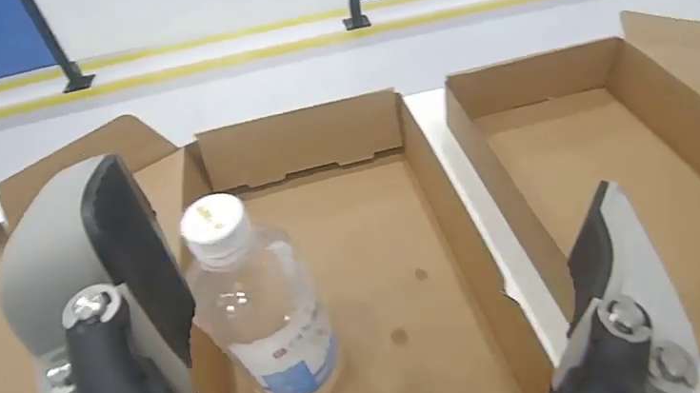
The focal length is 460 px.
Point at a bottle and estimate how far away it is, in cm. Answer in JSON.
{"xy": [253, 291], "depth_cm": 22.7}
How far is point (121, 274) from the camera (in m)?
0.092
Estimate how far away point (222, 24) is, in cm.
237.6
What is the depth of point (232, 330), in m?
0.231
